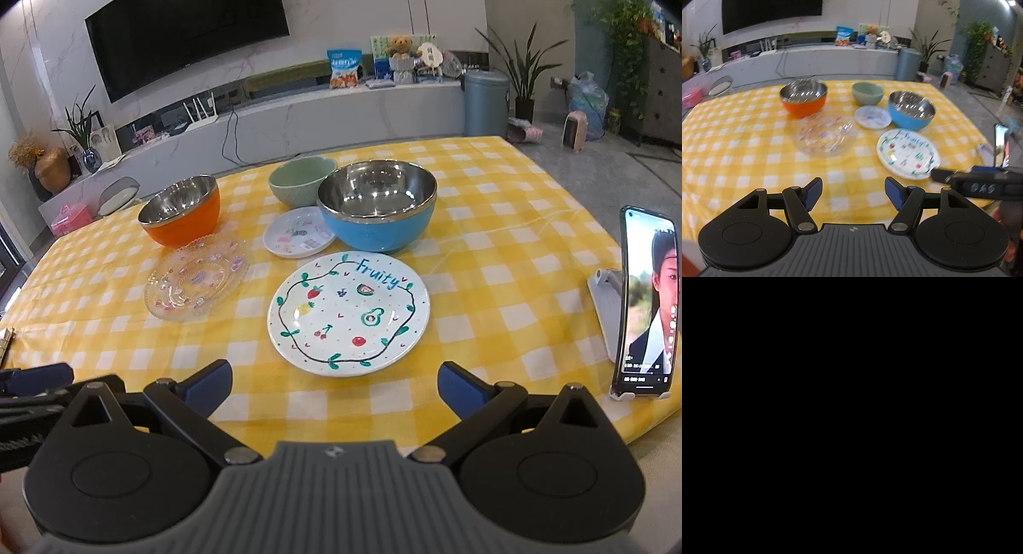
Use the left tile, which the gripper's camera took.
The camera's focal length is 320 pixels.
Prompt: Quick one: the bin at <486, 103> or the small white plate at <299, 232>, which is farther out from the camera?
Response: the bin

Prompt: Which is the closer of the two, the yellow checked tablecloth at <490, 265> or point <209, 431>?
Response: point <209, 431>

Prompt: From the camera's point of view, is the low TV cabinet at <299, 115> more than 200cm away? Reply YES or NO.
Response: NO

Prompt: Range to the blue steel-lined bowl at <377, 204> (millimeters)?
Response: 343mm

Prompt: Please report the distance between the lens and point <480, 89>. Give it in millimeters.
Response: 1201mm

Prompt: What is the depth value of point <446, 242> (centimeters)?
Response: 34cm

